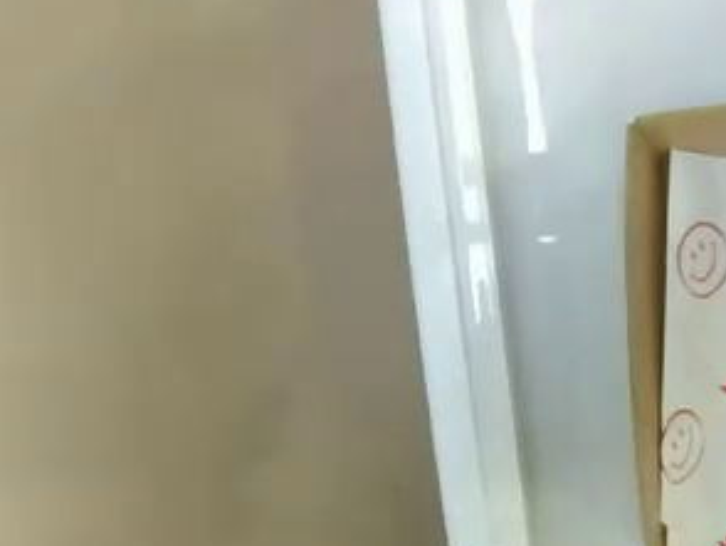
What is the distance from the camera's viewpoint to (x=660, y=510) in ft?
0.659

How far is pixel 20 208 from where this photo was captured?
0.825ft

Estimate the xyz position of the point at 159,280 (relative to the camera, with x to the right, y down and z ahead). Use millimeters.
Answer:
(-56, 1, 244)

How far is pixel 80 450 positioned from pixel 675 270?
0.578 feet

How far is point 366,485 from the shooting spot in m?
0.237

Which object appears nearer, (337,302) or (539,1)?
(539,1)

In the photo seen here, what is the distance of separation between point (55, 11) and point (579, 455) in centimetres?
18.9

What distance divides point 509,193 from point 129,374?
118 millimetres

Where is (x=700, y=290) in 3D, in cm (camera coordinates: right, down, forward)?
(8.0, 0.3, 20.2)

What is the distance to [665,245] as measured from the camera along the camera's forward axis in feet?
0.661

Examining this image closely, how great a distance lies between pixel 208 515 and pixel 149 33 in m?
0.135

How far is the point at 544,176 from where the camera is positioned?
20.9 cm

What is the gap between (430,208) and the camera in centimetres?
19.8

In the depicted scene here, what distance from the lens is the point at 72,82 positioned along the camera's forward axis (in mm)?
243

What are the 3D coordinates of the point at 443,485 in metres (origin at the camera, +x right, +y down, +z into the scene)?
(0.018, 0.049, 0.204)

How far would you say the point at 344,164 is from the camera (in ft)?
0.747

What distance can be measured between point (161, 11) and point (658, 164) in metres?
0.136

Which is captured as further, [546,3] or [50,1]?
[50,1]

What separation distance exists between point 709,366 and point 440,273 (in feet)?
0.230

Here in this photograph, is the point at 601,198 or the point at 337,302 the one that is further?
the point at 337,302

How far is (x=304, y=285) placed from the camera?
234 millimetres
